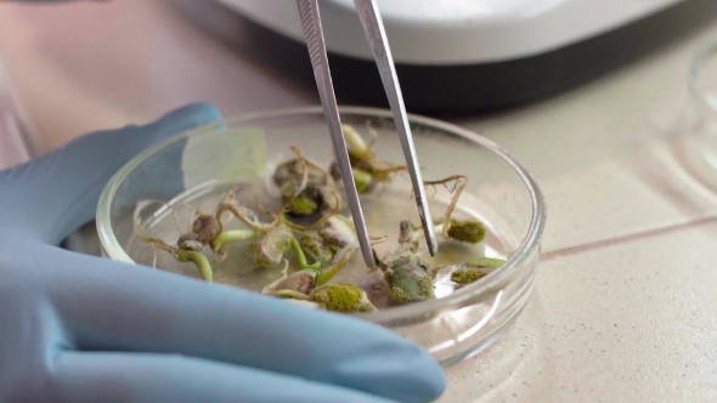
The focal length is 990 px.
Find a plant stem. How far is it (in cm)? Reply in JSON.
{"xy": [231, 238], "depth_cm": 22.0}
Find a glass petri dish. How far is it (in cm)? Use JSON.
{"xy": [384, 209], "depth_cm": 24.0}
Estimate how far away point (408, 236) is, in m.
0.22
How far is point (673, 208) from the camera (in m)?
0.24
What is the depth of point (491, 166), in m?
0.23
